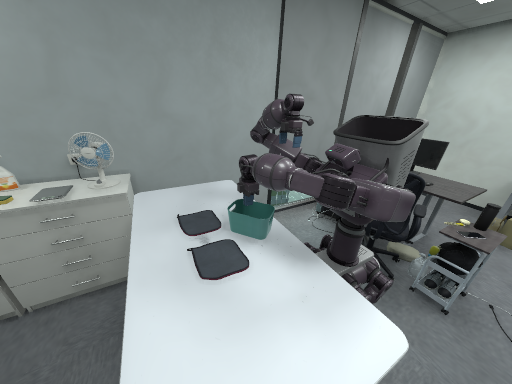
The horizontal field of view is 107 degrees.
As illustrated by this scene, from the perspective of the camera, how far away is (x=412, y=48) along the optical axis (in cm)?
280.2

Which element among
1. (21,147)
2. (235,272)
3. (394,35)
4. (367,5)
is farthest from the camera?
(394,35)

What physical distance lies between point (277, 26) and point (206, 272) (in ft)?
7.52

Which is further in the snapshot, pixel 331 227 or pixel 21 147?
pixel 331 227

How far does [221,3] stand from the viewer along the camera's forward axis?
159.0cm

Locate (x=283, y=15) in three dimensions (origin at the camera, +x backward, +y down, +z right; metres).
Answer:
(-1.853, -1.724, 0.269)

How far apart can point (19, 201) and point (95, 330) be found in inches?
38.73

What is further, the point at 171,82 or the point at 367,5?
the point at 367,5

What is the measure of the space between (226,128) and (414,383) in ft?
7.79

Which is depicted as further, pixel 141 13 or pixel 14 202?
pixel 141 13

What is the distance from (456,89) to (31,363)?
19.241 feet

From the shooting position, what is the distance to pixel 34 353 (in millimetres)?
1183

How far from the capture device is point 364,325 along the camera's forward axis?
52.7 cm

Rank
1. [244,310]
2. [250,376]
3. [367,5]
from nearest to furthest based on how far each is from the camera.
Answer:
1. [250,376]
2. [244,310]
3. [367,5]

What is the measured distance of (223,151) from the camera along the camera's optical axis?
2.10m

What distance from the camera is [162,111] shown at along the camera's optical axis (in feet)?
5.52

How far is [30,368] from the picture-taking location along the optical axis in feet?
3.67

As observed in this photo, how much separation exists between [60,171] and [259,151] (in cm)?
182.1

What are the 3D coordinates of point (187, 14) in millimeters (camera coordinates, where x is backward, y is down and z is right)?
(-1514, -1416, -547)

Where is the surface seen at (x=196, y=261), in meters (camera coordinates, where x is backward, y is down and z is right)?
(-0.706, 0.259, -0.221)

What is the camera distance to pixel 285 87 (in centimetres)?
211.6

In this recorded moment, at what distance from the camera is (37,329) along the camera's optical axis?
1305 mm

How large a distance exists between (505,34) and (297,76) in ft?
10.78
